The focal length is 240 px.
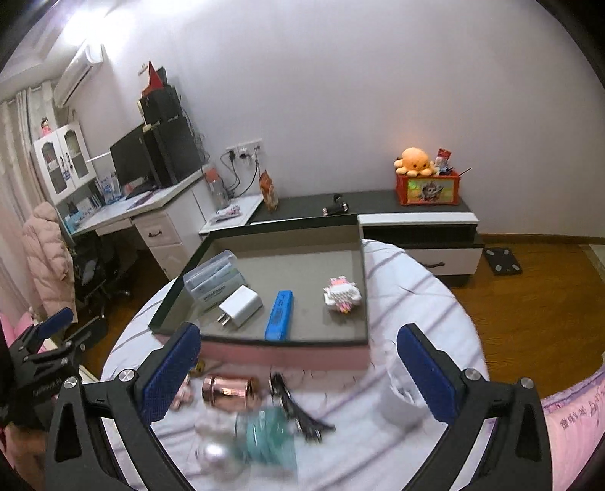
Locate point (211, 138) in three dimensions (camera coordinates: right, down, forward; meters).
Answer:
(-0.565, -0.679, 1.297)

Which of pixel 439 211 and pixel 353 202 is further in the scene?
pixel 353 202

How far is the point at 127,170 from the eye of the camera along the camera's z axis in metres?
1.320

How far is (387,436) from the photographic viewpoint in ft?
0.502

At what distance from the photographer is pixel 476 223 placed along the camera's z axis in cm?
89.8

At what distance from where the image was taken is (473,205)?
1198 millimetres

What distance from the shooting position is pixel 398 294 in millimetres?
292

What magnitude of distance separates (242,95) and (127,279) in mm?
1957

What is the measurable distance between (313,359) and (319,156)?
1.219m

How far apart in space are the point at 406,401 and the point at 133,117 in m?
2.060

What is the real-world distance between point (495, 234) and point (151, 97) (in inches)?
90.83

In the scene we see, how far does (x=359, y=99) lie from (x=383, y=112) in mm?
143

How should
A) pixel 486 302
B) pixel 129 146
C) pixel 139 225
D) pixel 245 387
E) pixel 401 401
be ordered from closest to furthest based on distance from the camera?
pixel 401 401
pixel 245 387
pixel 486 302
pixel 139 225
pixel 129 146

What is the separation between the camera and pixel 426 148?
3.611 ft

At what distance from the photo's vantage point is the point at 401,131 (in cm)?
108.4

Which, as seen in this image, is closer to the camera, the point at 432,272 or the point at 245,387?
the point at 245,387

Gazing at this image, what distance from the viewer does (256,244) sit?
435 millimetres

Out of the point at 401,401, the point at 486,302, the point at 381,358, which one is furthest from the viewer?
the point at 486,302

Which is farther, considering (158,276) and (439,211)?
(158,276)

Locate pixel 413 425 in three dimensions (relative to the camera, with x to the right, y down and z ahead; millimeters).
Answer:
(107, 167, 154)

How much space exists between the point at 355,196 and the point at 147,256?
2154 mm

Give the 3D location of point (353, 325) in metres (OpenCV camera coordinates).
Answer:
(0.062, 0.096, 0.269)

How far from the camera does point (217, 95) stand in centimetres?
112.3
